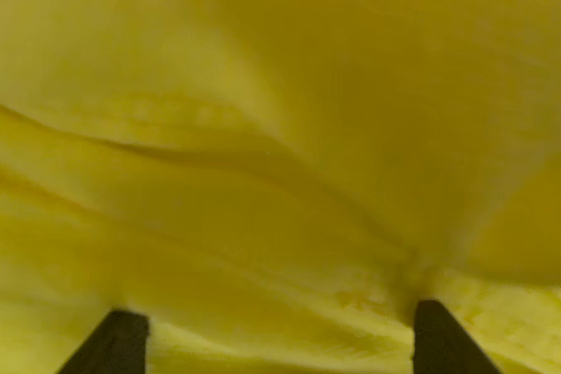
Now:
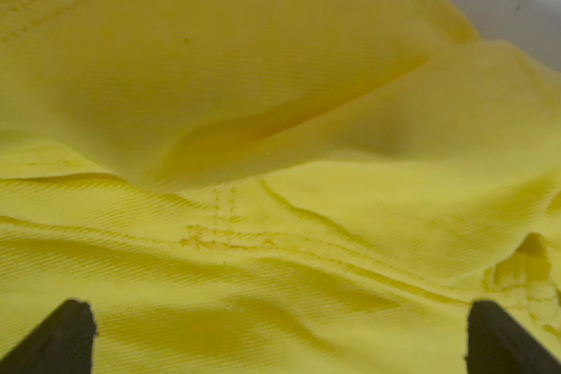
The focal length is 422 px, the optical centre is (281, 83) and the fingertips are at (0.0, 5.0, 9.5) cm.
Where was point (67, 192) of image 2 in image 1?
[189, 183]
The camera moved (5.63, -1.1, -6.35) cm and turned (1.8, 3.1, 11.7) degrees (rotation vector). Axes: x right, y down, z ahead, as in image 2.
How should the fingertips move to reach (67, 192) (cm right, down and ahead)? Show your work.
Same point in image 1: (189, 183)
Lens distortion: small
With the camera's turn undone = (189, 183) rotated by (-1.8, -3.1, -11.7) degrees = (188, 218)
Shift in x = 188 - 67 = 121 px
Pixels from centre = 188 - 281 = -93 px
Depth = (focal length × move right - pixels from centre × move ahead) / shift = (422 × 5.63 - (-93) × (-6.35)) / 121 = (2375.86 - 590.55) / 121 = 1785.31 / 121 = 14.8 cm
Right of the camera ≈ -7.5 cm
Down from the camera ≈ 3.6 cm
Offset = (right, down, depth) - fingertips = (-7.5, 3.6, 14.8) - (0.0, 5.0, 9.5) = (-7.5, -1.4, 5.3) cm
Would closing now pinch that exact spot? no
